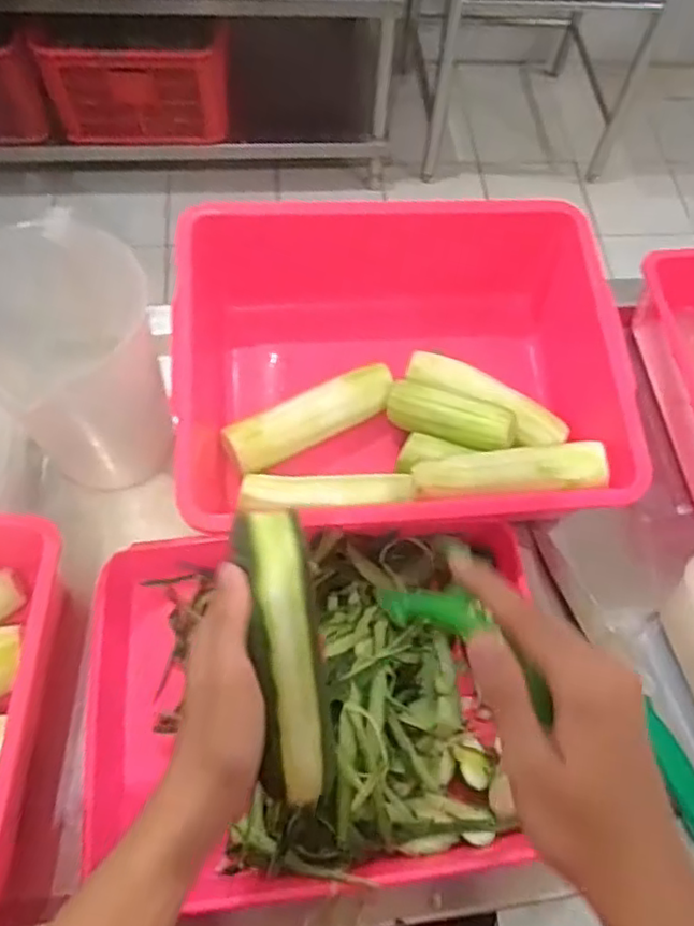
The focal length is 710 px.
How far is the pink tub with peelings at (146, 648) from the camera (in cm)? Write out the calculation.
Edges: (81, 852), (532, 852)
True size ≈ 36.5 cm
Size in pixels = 532 − 81 = 451 px
Distance from the camera = focal length × true size / size in pixels = 710 × 36.5 / 451 = 57.5 cm
